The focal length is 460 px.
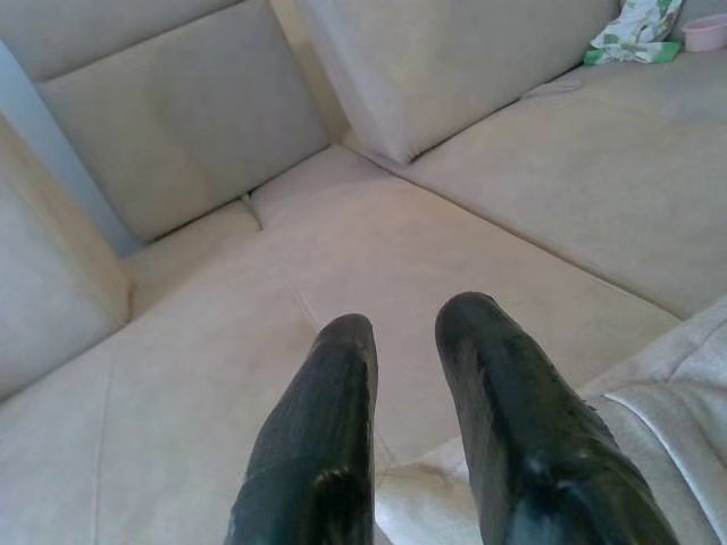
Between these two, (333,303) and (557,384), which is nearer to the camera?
(557,384)

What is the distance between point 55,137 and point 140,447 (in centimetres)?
88.8

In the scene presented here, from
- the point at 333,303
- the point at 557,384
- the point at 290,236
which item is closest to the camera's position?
the point at 557,384

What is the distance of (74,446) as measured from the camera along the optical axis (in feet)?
1.832

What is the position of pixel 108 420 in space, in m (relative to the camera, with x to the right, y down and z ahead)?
(-0.326, 0.186, 0.575)

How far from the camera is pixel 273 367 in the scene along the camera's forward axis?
0.536 metres

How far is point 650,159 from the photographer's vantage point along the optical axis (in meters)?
0.579

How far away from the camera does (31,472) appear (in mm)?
550

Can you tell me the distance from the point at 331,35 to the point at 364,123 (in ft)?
0.562

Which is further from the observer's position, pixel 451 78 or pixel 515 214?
pixel 451 78

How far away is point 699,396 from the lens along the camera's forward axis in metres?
0.180

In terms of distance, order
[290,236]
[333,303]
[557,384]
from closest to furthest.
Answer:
[557,384]
[333,303]
[290,236]

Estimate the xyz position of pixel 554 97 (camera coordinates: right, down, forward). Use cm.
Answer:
(36.3, -33.7, 84.8)

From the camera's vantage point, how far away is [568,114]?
31.01 inches

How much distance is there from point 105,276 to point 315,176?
1.570 feet

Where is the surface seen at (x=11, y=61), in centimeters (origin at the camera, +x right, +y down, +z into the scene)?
(-77.8, -47.5, 99.3)

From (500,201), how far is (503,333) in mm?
631

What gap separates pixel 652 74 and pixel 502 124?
10.42 inches

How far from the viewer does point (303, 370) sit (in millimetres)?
77

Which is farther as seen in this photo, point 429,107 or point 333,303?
point 429,107

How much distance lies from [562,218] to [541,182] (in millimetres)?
101

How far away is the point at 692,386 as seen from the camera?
18.7cm

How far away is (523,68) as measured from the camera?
2.930 ft
